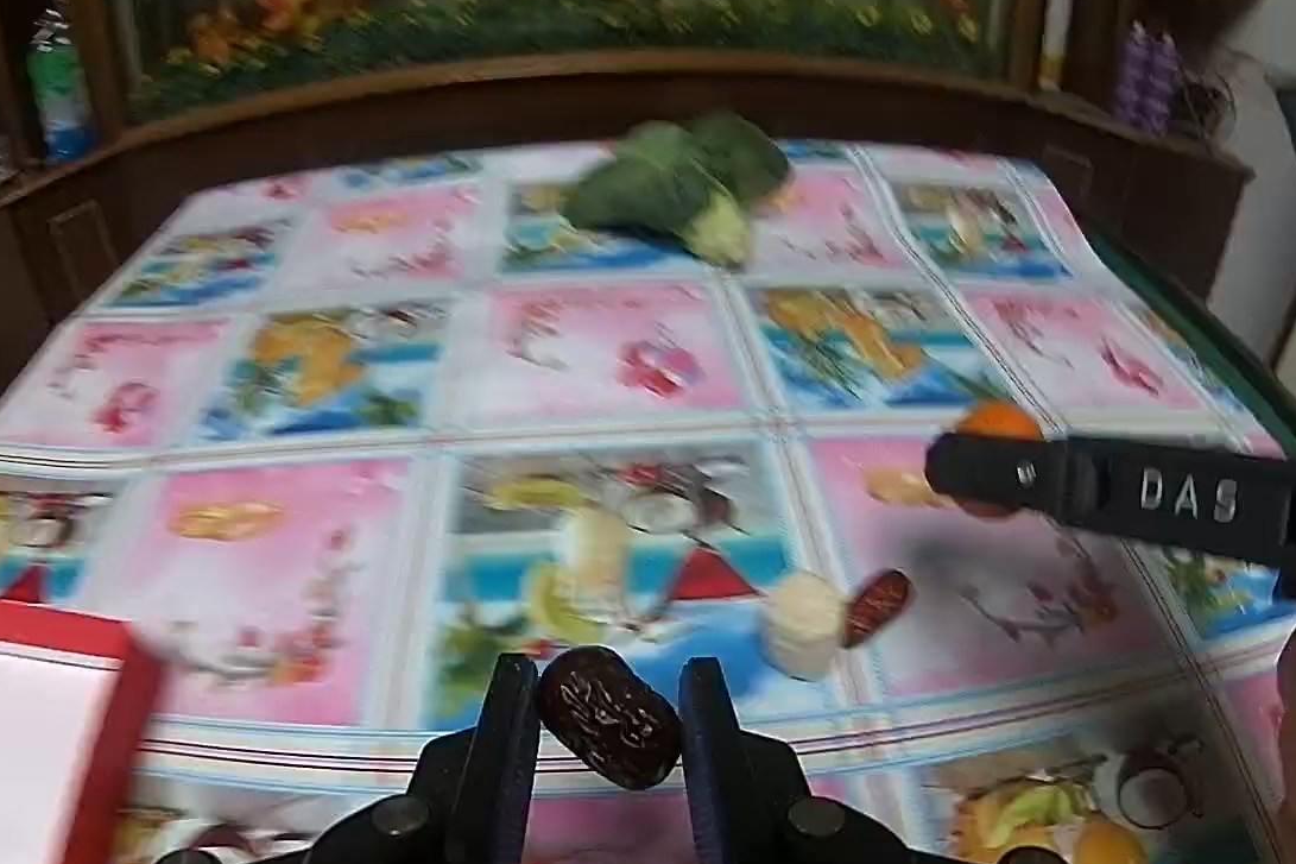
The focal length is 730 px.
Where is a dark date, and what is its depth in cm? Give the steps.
Location: (612, 718)
Endpoints: (550, 662), (670, 774)
Size in the image = sqrt((670 - 550)**2 + (774 - 662)**2) = 164 px
Real size ~ 2.7 cm
Depth = focal length * real size / size in the image = 730 * 2.7 / 164 = 12.0 cm
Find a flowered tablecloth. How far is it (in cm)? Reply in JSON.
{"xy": [618, 349], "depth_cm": 36.5}
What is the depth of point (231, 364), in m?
0.37
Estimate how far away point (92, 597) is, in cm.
24.8
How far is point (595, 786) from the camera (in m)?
0.20
